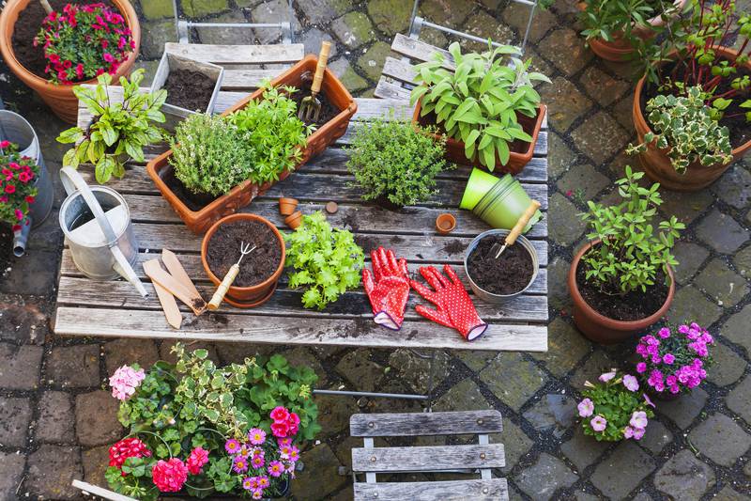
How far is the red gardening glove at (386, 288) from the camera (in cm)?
323.2
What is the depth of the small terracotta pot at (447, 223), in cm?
336.3
